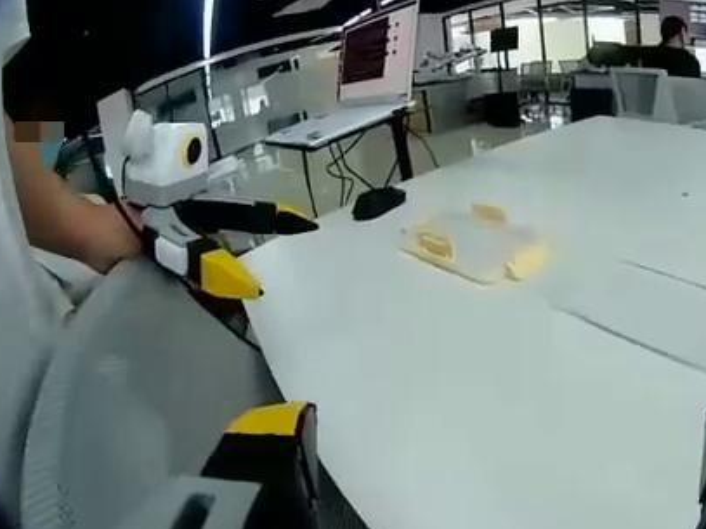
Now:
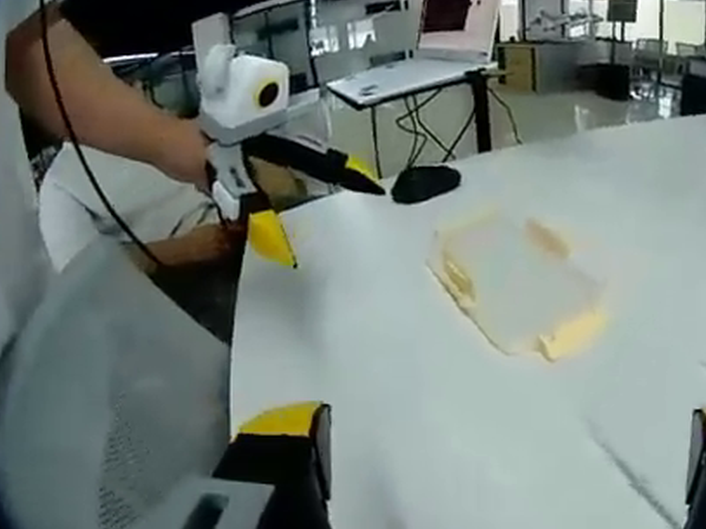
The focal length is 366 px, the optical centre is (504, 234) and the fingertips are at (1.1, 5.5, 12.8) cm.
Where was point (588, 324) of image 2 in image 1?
[537, 252]
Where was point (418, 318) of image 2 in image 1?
[410, 281]
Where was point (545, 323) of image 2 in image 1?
[507, 255]
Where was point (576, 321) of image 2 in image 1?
[528, 251]
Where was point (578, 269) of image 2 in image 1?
[518, 228]
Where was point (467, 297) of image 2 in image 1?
[445, 257]
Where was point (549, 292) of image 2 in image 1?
[503, 243]
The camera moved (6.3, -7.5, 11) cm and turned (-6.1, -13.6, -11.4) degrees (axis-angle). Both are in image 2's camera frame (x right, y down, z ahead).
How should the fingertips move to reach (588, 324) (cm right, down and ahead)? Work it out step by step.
Same point in image 1: (537, 252)
Lens distortion: small
Corrected for the turn = (537, 252) rotated by (6.1, 13.6, 11.4) degrees = (627, 228)
Disparity in y = 228 - 324 = -96 px
Pixels from centre = 228 - 234 = -6 px
Depth = (focal length * move down - pixels from centre * move ahead) / disparity = (366 * (-7.5) - (-6) * 11) / (-96) = (-2745 - (-66)) / (-96) = -2679 / (-96) = 27.9 cm
Right of the camera ~ 6.7 cm
Down from the camera ~ 7.1 cm
Offset = (right, down, depth) - fingertips = (6.7, 7.1, 27.9) - (1.1, 5.5, 12.8) = (5.6, 1.6, 15.1) cm
Would closing now pinch that exact spot? no
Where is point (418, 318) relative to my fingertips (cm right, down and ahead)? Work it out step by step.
Same point in image 1: (410, 281)
Lens distortion: small
Corrected for the turn = (410, 281) rotated by (6.1, 13.6, 11.4) degrees = (495, 231)
Disparity in y = 231 - 318 = -87 px
Pixels from centre = 231 - 234 = -3 px
Depth = (focal length * move down - pixels from centre * move ahead) / disparity = (366 * (-7.5) - (-3) * 11) / (-87) = (-2745 - (-33)) / (-87) = -2712 / (-87) = 31.2 cm
Right of the camera ~ -7.5 cm
Down from the camera ~ 7.4 cm
Offset = (right, down, depth) - fingertips = (-7.5, 7.4, 31.2) - (1.1, 5.5, 12.8) = (-8.6, 1.9, 18.4) cm
Would closing now pinch that exact spot? no
